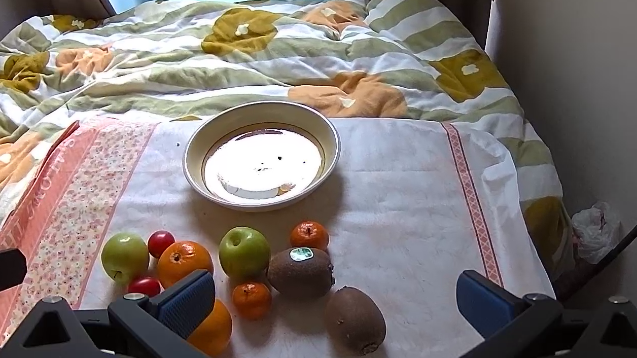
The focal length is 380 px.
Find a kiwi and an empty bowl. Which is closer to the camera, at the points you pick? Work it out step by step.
Kiwi: pixel (354, 318), depth ≈ 31.0 cm
Empty bowl: pixel (263, 154), depth ≈ 49.5 cm
Depths: 31.0 < 49.5
Closer: kiwi
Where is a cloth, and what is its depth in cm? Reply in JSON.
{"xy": [407, 197], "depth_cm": 45.4}
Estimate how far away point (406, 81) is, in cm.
91.1
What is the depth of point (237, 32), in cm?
108.6
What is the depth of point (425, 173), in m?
0.482
